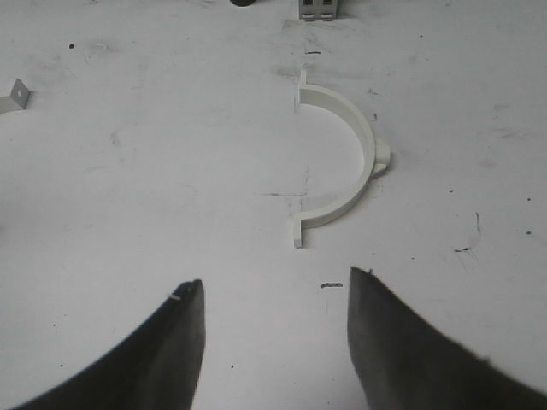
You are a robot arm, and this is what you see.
The spot at (76, 261) closer than the spot at (75, 29)?
Yes

In terms of distance from the camera, does the spot at (129, 86) exceed the spot at (465, 320)?
Yes

What distance is the spot at (352, 17) from the camera at? Roughly is fine. Write numbers in words.
Sixteen inches

Is the spot at (272, 360) more than 24 inches from where the picture was taken?
No

Tell me the distance between the spot at (352, 17) and the spot at (129, 86). Roughly is fine. Write numbers in words.
Nine inches

